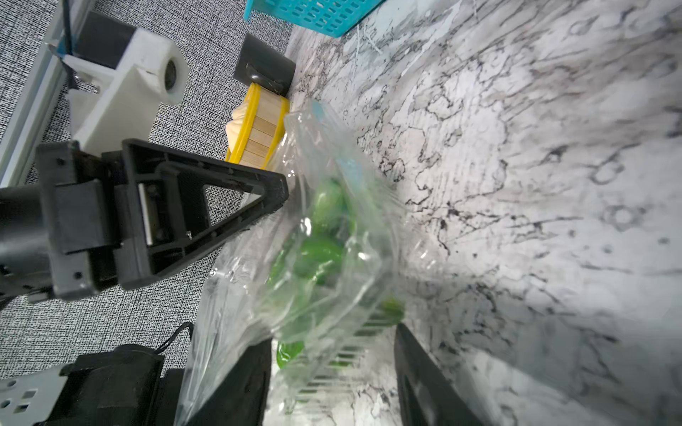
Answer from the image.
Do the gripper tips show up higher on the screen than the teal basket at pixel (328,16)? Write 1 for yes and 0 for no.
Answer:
0
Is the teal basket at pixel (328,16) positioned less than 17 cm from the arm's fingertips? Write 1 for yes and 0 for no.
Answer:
0
